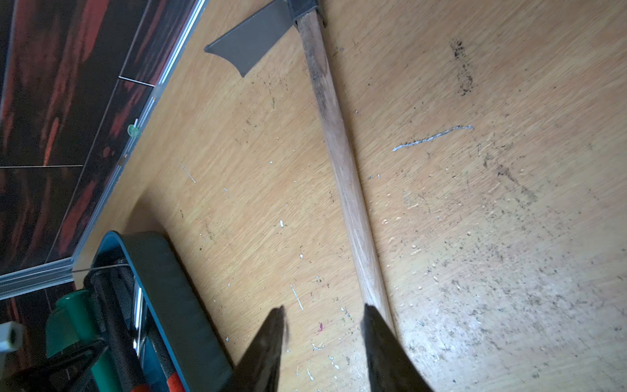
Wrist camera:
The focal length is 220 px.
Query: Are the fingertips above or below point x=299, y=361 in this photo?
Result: above
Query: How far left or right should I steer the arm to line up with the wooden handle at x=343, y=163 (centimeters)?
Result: 2.4 cm right
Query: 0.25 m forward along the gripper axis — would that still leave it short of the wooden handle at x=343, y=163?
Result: no
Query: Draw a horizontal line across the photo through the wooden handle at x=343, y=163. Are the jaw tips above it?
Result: no
